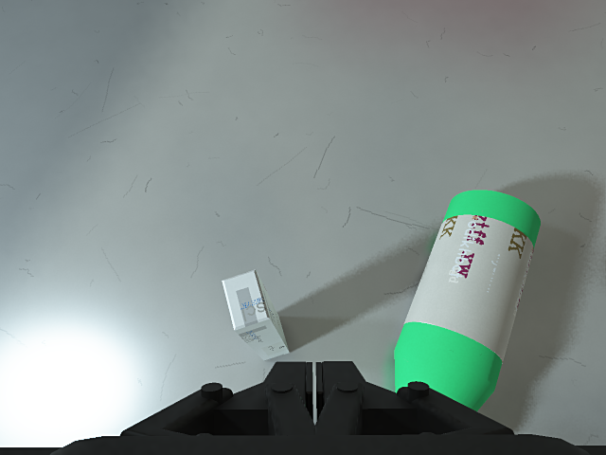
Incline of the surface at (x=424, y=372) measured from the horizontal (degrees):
34 deg
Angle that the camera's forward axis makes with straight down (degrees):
26 deg
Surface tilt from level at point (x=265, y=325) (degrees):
90 deg
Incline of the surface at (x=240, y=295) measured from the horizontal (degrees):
0 deg
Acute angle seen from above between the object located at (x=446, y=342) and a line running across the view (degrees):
65 deg
